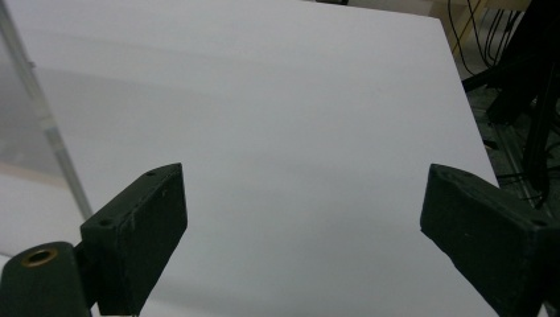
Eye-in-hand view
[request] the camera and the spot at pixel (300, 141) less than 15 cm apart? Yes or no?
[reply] No.
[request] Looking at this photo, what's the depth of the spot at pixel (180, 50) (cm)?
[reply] About 31.6 cm.
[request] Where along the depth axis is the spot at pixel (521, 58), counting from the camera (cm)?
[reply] About 91.3 cm.
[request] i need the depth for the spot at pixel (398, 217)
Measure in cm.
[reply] About 18.4 cm.
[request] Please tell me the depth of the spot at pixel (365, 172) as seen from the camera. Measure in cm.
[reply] About 20.7 cm.
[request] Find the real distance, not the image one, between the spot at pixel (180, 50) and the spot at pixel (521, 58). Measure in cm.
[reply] About 108.4 cm.
